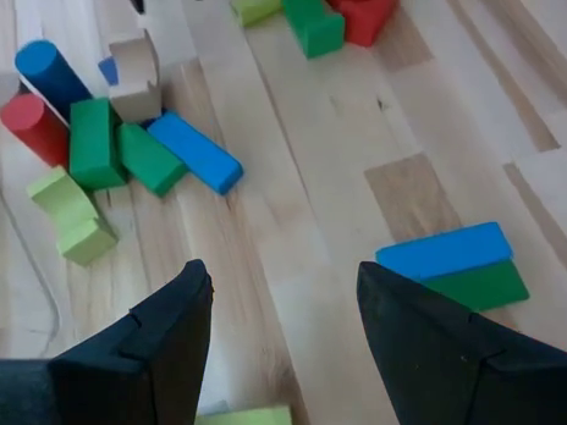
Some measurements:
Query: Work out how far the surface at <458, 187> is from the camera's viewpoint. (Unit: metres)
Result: 0.28 m
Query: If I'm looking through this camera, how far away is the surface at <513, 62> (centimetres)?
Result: 32 cm
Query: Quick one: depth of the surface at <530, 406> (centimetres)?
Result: 5 cm
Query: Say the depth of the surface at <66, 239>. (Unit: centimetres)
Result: 24 cm
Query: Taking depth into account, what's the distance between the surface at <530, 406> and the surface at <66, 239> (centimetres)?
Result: 26 cm
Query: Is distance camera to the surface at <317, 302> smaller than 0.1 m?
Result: no
